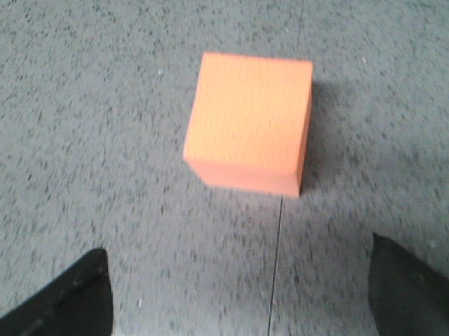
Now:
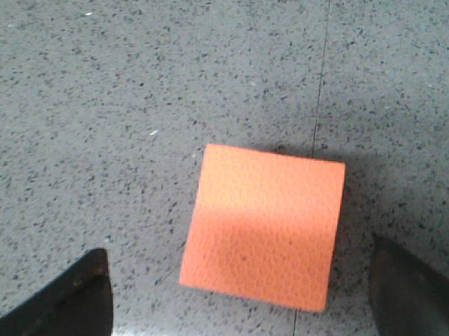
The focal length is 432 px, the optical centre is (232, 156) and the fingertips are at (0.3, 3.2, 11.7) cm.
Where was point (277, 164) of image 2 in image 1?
[259, 65]
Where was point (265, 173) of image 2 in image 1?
[250, 72]
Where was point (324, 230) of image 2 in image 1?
[296, 114]
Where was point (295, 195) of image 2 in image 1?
[273, 88]
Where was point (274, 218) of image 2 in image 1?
[257, 105]
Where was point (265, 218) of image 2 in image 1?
[250, 105]
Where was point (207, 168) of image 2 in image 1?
[204, 71]
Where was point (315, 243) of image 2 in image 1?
[290, 123]
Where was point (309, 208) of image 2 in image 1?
[284, 97]
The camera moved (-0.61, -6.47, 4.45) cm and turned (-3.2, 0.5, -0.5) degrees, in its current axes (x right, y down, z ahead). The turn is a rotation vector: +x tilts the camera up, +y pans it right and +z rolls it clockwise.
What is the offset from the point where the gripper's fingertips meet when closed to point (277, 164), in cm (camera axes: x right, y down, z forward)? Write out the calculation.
In image 1: (259, 65)
Lens distortion: small
With the camera's turn undone = (259, 65) rotated by (3.2, -0.5, 0.5) degrees = (256, 40)
Disparity in y = 40 − 164 = -124 px
Pixels from centre = 40 − 156 = -116 px
Depth = (focal length × move down − pixels from centre × move ahead) / disparity = (432 × (-6.47) − (-116) × 4.45) / (-124) = (-2795.04 − (-516.2)) / (-124) = -2278.84 / (-124) = 18.4 cm
Right of the camera = (x − centre x) × depth / focal length = (277 − 232) × 18.4 / 432 = 1.9 cm
Down from the camera = (y − centre y) × depth / focal length = (164 − 156) × 18.4 / 432 = 0.3 cm
Offset = (right, down, depth) − fingertips = (1.9, 0.3, 18.4) − (0.3, 3.2, 11.7) = (1.6, -2.9, 6.7) cm
Between the fingers? no
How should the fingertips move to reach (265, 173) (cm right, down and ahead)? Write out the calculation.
In image 1: (250, 72)
Lens distortion: small
With the camera's turn undone = (250, 72) rotated by (3.2, -0.5, 0.5) degrees = (247, 47)
Disparity in y = 47 − 173 = -126 px
Pixels from centre = 47 − 156 = -109 px
Depth = (focal length × move down − pixels from centre × move ahead) / disparity = (432 × (-6.47) − (-109) × 4.45) / (-126) = (-2795.04 − (-485.05)) / (-126) = -2309.99 / (-126) = 18.3 cm
Right of the camera = (x − centre x) × depth / focal length = (265 − 232) × 18.3 / 432 = 1.4 cm
Down from the camera = (y − centre y) × depth / focal length = (173 − 156) × 18.3 / 432 = 0.7 cm
Offset = (right, down, depth) − fingertips = (1.4, 0.7, 18.3) − (0.3, 3.2, 11.7) = (1.1, -2.5, 6.6) cm
Between the fingers? no
